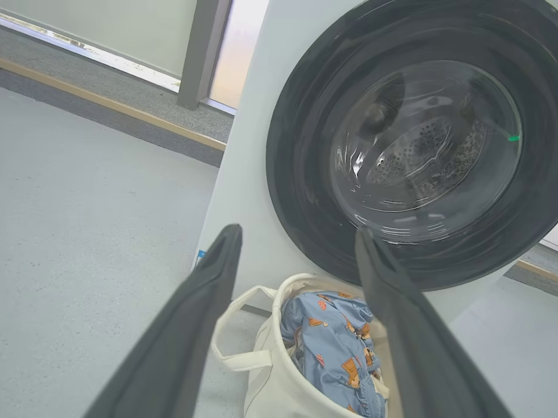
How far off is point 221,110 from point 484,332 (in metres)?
1.308

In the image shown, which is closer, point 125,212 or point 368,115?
point 368,115

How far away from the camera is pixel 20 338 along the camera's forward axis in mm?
502

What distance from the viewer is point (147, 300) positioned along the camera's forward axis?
0.639m

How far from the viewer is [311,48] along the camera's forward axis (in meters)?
0.365

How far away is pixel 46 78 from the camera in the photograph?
1173mm

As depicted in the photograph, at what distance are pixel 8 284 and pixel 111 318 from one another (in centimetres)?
19.8

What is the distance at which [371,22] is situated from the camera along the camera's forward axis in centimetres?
33.5

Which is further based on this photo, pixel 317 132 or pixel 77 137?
pixel 77 137

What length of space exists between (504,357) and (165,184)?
1.262 m

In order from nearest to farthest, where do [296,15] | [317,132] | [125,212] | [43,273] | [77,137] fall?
[296,15], [317,132], [43,273], [125,212], [77,137]

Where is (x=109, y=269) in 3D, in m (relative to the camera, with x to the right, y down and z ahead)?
(-0.373, 0.134, 0.671)

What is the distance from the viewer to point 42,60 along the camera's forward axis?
1192 mm

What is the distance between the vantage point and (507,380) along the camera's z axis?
2.601ft

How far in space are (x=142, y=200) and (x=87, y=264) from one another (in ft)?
0.942

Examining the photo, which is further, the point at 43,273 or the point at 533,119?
the point at 43,273

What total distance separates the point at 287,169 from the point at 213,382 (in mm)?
414

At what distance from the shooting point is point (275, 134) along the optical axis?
1.404ft

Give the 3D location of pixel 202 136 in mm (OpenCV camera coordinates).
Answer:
(-302, -290, 1168)

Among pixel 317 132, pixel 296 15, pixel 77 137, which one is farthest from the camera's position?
pixel 77 137

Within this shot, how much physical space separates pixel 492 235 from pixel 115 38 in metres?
1.541

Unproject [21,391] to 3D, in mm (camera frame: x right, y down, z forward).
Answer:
(-380, 271, 444)

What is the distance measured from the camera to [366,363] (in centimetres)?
53.2
